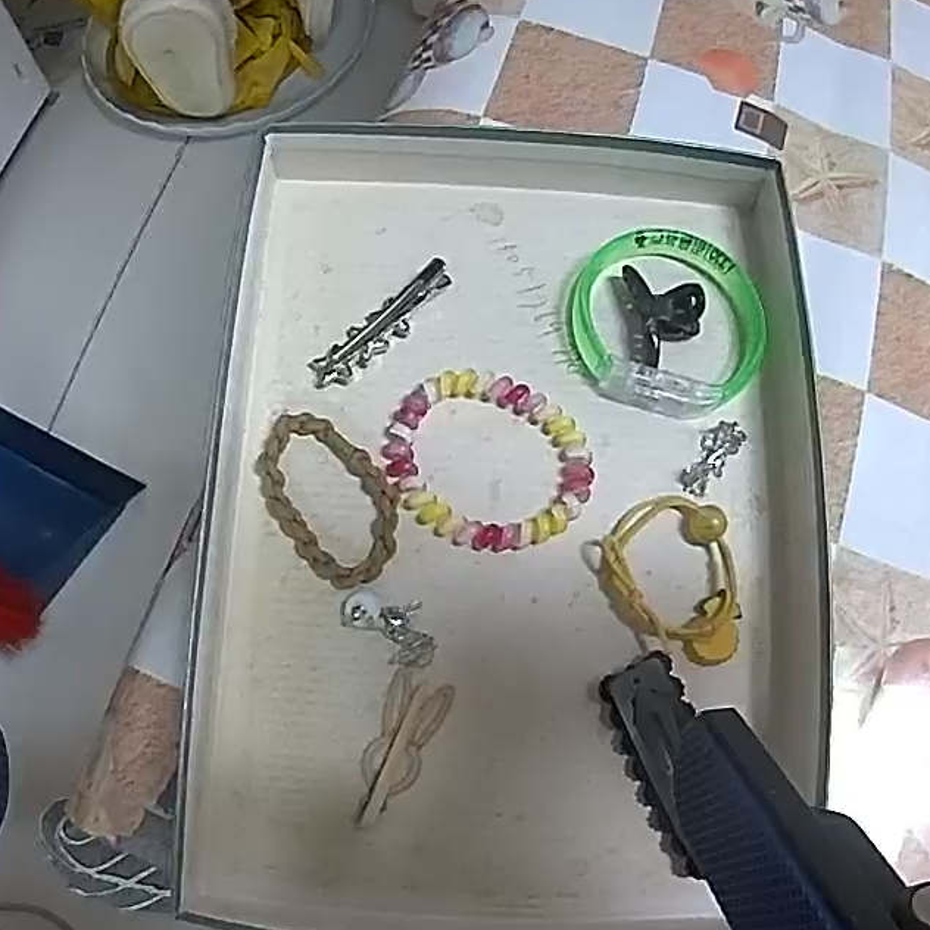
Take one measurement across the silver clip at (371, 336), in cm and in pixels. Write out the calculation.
Real span ≈ 6.8 cm
Edge pixels: (314, 384), (448, 273)
Apparent span = √((448 − 314)² + (384 − 273)²) = 174 px
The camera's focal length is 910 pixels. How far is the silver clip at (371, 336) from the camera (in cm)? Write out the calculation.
Depth = focal length × real span ÷ apparent span = 910 × 6.8 ÷ 174 = 35.6 cm
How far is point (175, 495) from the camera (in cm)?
95.1
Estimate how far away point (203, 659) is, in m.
0.30
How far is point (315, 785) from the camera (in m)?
0.30
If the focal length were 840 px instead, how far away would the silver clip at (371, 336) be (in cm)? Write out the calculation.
Depth = focal length × real span ÷ apparent span = 840 × 6.8 ÷ 174 = 32.8 cm
